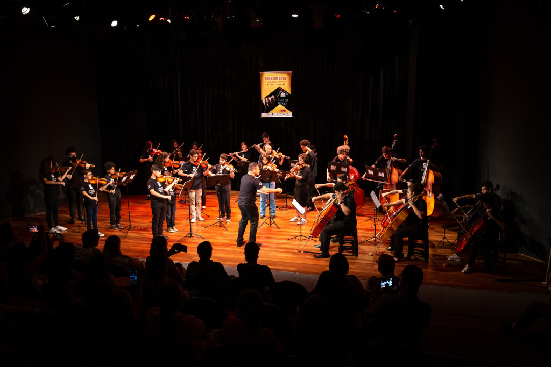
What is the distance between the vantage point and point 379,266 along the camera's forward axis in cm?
399

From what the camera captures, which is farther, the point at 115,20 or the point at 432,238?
the point at 115,20

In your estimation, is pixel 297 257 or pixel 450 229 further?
pixel 450 229

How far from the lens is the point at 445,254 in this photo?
7.06m

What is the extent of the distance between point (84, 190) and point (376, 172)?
586 cm

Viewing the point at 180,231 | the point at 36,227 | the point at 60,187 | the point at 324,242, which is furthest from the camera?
the point at 60,187

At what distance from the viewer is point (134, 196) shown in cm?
1292

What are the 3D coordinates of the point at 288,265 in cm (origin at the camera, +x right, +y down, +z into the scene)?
(21, 135, 658)

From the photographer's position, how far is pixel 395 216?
669 cm

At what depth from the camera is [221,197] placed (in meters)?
9.20

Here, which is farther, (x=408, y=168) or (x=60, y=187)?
(x=60, y=187)

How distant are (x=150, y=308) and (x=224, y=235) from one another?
4957 millimetres

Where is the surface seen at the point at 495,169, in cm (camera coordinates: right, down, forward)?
(460, -29, 836)

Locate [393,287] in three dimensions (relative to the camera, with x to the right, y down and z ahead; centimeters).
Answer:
(112, 99, 380)

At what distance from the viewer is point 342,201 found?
22.2 feet

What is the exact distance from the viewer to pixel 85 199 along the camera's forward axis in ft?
26.5

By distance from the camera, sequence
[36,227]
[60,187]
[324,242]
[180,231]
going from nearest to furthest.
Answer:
[36,227] → [324,242] → [180,231] → [60,187]

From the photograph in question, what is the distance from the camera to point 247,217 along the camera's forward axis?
724cm

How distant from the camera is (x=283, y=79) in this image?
492 inches

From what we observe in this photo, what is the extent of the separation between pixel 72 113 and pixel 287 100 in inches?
255

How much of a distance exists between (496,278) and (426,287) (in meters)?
1.23

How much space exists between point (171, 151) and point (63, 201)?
11.4 ft

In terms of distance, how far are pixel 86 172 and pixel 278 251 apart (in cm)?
419
